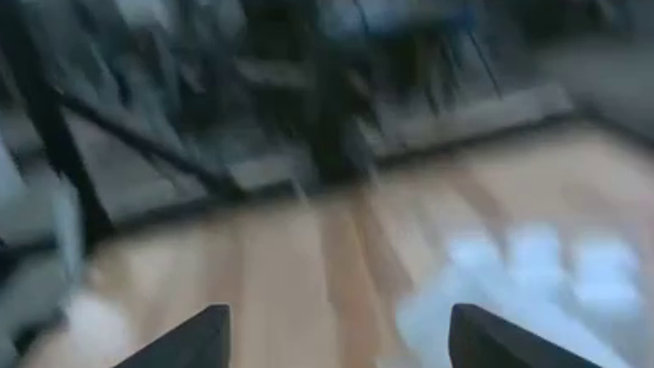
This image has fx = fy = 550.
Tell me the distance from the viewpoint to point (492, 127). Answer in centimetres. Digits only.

83.4

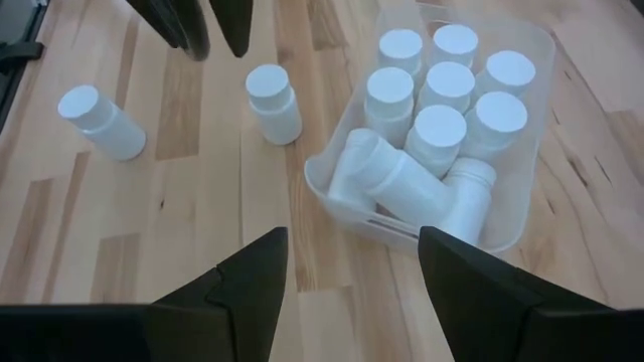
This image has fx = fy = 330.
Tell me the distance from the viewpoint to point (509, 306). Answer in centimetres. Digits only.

6.2

